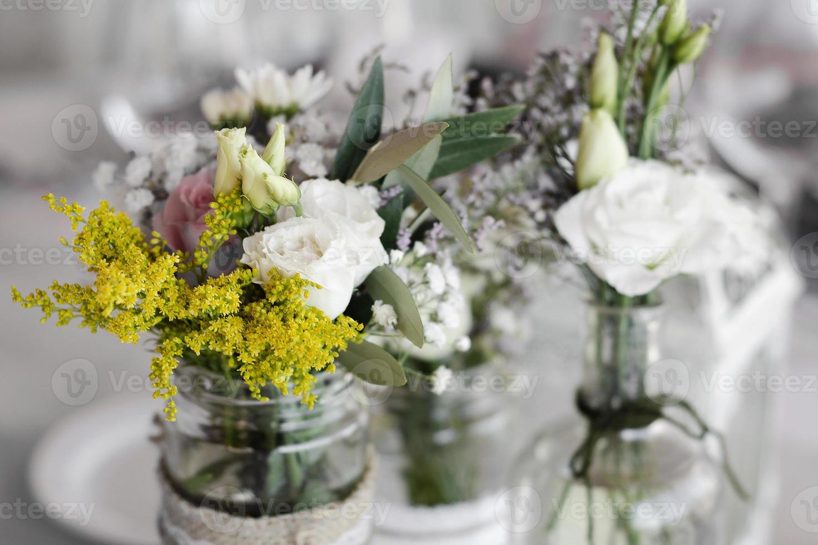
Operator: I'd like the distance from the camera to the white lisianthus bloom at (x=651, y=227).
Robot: The depth is 16 inches.
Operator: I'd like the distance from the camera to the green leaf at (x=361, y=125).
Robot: The depth is 16 inches.
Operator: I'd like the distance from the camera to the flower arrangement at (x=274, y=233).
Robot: The depth is 14 inches.
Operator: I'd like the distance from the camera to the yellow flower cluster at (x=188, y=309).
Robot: The depth is 14 inches.
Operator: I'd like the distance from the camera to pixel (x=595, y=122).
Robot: The depth is 16 inches.
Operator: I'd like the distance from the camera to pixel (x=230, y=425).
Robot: The depth is 16 inches.
